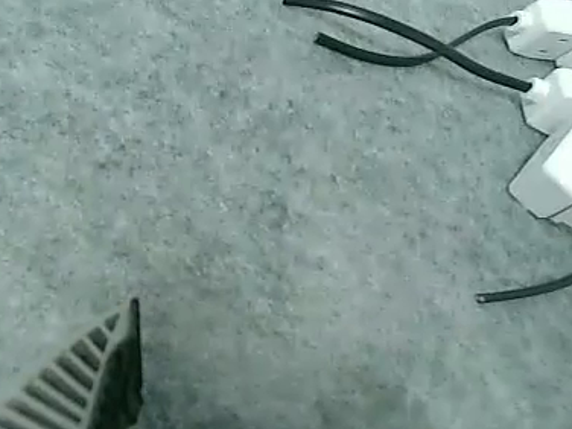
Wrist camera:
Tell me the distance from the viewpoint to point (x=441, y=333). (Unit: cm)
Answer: 24.9 cm
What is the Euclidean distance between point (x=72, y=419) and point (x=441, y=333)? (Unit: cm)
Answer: 17.7 cm
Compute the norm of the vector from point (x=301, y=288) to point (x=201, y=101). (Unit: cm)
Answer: 7.7 cm
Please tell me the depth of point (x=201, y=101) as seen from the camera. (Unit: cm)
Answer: 24.6 cm
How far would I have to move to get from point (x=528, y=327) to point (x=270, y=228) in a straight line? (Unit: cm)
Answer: 11.2 cm
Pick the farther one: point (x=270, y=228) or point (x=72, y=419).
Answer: point (x=270, y=228)
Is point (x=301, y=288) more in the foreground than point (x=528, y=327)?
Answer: yes
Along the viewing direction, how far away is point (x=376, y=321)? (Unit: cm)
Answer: 23.7 cm
